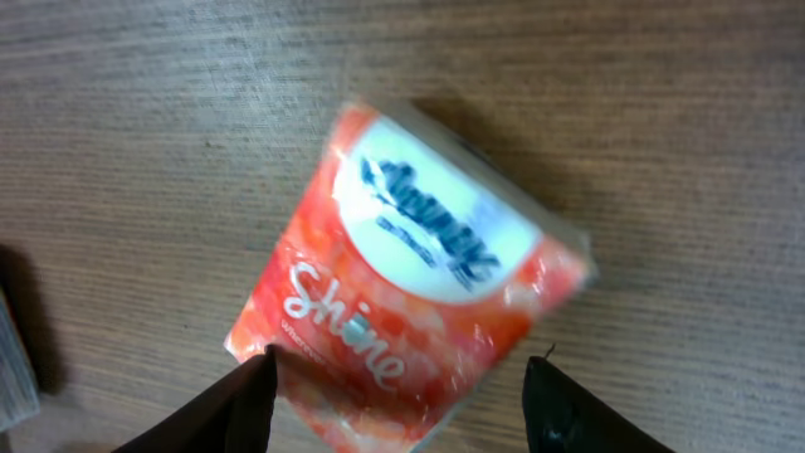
If I want the fingers aimed exactly at the packet, how do I shift them without going forward? Use m. No need to be exact. Leave out the unit. Use signs: + is left and down. (-0.01, -0.03)
distance from camera to the packet? Use m. No need to be exact. Leave out the unit. 0.08
